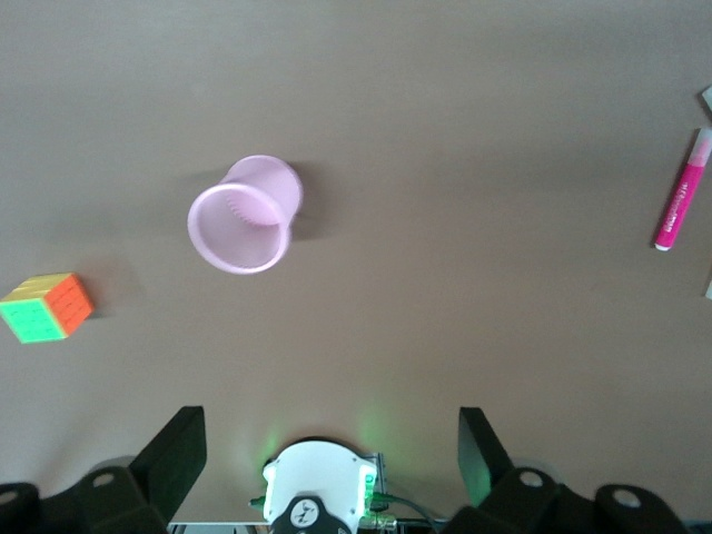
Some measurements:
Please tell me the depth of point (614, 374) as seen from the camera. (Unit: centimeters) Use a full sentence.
From the lens, point (614, 374) is about 59.5 cm away.
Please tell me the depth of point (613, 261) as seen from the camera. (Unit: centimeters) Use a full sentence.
From the lens, point (613, 261) is about 50.4 cm away.
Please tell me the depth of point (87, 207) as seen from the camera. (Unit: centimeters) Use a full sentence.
From the lens, point (87, 207) is about 49.8 cm away.
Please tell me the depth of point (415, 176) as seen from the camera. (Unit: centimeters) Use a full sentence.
From the lens, point (415, 176) is about 46.1 cm away.
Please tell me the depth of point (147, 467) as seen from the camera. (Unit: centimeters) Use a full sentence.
From the lens, point (147, 467) is about 11.5 cm away.
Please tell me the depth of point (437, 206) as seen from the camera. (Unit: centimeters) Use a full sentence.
From the lens, point (437, 206) is about 47.7 cm away.
